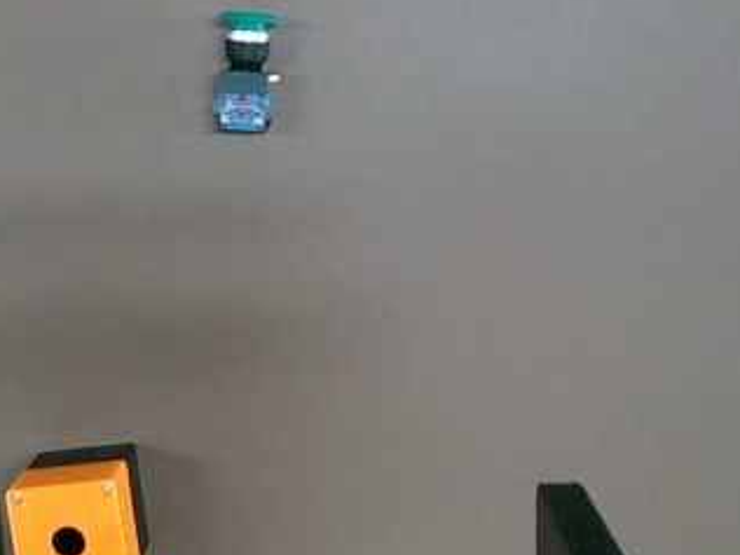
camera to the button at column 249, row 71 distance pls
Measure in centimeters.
Looks like 58cm.
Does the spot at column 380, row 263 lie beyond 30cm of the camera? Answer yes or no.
Yes.
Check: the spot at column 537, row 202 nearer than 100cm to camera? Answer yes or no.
Yes.
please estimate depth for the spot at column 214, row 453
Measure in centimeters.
The spot at column 214, row 453 sits about 65cm away.
